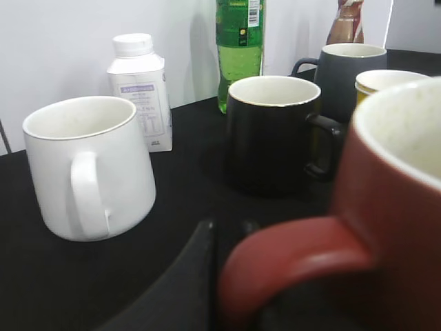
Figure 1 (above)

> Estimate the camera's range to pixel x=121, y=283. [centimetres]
22.0
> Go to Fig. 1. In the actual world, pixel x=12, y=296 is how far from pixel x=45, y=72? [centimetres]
25.7
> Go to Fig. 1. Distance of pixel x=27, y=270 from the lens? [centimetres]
23.2
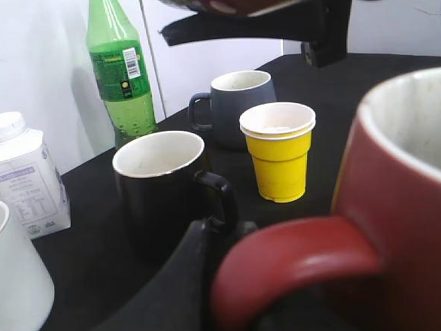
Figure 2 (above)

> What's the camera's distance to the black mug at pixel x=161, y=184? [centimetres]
29.2
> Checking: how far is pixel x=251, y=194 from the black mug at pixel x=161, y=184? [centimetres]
13.0
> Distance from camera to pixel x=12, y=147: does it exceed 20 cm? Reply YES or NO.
YES
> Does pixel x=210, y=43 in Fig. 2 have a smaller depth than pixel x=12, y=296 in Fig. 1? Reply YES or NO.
NO
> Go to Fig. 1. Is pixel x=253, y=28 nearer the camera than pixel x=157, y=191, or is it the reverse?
pixel x=157, y=191
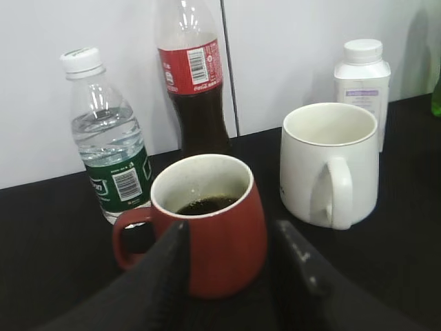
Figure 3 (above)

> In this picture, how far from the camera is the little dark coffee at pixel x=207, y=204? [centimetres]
29.3
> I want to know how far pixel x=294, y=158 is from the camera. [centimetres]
29.4
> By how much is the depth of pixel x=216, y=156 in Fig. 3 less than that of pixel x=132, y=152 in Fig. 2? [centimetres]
6.0
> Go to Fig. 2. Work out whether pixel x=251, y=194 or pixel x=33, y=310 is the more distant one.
pixel x=251, y=194
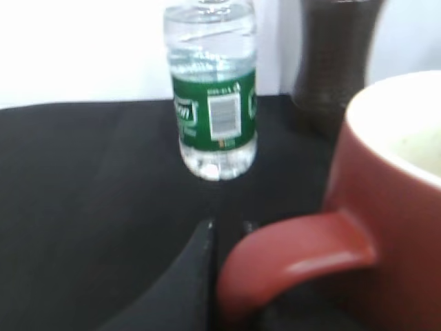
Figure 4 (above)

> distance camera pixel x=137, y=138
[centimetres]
30.0
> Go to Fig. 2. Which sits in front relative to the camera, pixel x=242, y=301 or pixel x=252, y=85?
pixel x=242, y=301
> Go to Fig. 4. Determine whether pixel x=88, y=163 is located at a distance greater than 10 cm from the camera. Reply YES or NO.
YES
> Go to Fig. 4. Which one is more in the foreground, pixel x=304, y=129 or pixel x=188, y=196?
pixel x=188, y=196
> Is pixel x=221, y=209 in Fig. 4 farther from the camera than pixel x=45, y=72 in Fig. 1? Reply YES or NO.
NO
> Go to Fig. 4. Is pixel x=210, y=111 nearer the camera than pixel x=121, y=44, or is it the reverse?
pixel x=210, y=111
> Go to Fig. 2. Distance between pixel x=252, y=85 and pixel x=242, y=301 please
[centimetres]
44.4
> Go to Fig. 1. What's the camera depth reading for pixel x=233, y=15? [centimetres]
40.2
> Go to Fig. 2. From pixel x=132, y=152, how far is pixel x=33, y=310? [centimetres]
14.6
